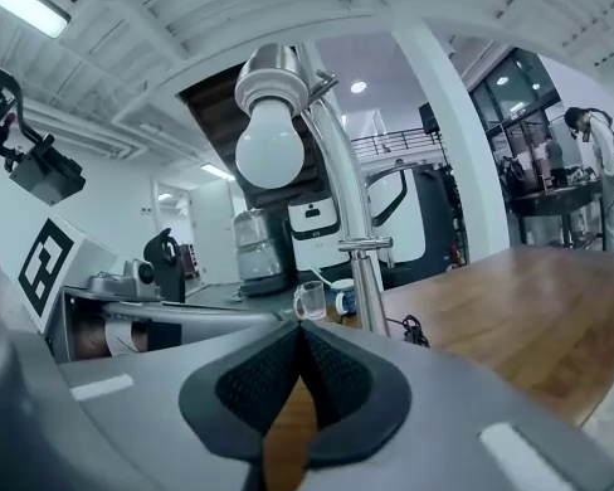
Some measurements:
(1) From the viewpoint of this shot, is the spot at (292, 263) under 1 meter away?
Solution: nope
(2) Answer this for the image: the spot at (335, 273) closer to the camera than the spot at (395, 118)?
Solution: yep
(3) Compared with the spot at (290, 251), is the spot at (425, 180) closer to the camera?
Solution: yep
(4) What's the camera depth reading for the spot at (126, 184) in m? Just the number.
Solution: 1.95
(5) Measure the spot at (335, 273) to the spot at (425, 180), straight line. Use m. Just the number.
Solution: 1.28
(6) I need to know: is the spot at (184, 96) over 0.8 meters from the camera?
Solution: yep
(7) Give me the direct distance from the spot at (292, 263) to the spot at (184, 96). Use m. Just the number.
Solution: 2.38
